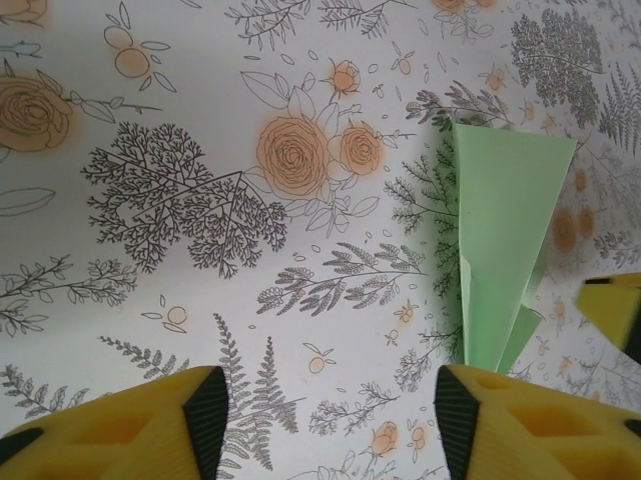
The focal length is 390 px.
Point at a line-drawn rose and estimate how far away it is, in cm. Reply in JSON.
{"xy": [34, 115], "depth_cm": 13.6}
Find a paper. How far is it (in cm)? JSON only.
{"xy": [511, 170], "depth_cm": 23.6}
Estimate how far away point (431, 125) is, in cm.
24.4
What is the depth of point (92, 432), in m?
0.067
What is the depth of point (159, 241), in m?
0.157
